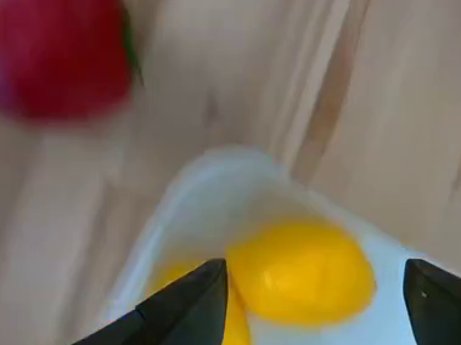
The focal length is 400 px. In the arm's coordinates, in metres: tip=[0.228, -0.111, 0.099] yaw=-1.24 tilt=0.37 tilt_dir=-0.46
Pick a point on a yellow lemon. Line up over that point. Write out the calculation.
Yellow lemon: pixel (301, 275)
Going straight down, the gripper lands at: (268, 240)
Gap right in the image ≈ 0.013 m
Gap up in the image ≈ -0.014 m
Image right, in the arm's axes = (cos(yaw), sin(yaw)) = (cos(-1.24), sin(-1.24)) = (0.325, -0.946)
Image up, in the arm's axes = (-sin(yaw), cos(yaw)) = (0.946, 0.325)
Move = gap right × image right + gap up × image up = 0.013 × (0.325, -0.946) + (-0.014) × (0.946, 0.325) = (-0.009, -0.017) m
Goal = tip + move = (0.228, -0.111) + (-0.009, -0.017) = (0.219, -0.128) m
Distance to move = √((-0.009)² + (-0.017)²) = 0.019 m
Lined up already (within 0.02 m)? 0.019 < 0.02, so yes
